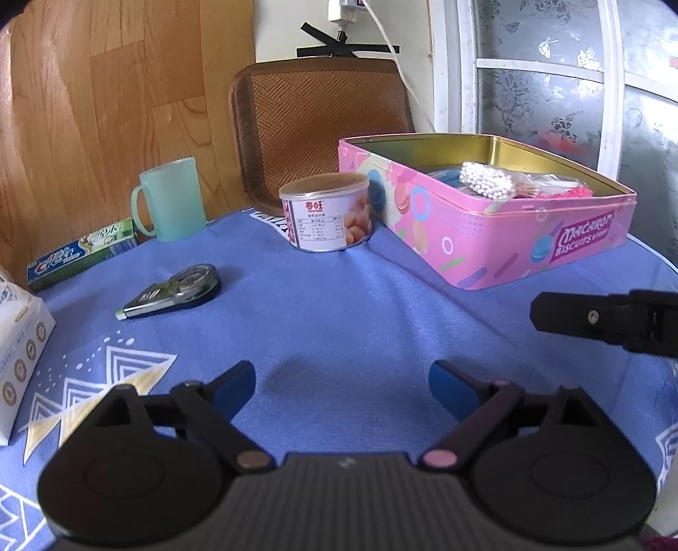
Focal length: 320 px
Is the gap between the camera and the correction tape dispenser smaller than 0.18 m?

No

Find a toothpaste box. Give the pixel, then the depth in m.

(81,259), 0.319 m

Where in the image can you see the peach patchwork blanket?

I don't see a peach patchwork blanket.

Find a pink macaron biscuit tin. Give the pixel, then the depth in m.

(500,237), 0.199 m

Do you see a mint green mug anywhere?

Yes

